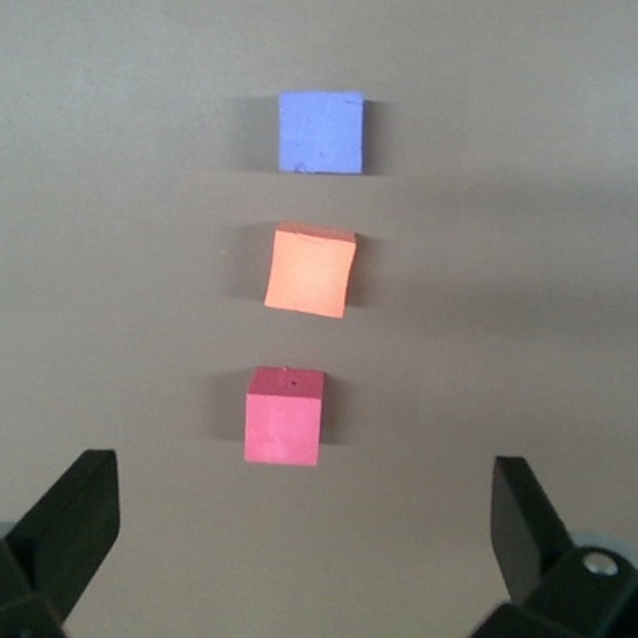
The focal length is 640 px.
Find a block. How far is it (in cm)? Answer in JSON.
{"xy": [314, 256], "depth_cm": 49.2}
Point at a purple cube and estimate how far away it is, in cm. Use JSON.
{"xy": [320, 122], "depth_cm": 46.8}
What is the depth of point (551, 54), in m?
0.52
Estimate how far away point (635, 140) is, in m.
0.53
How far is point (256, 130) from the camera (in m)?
0.53
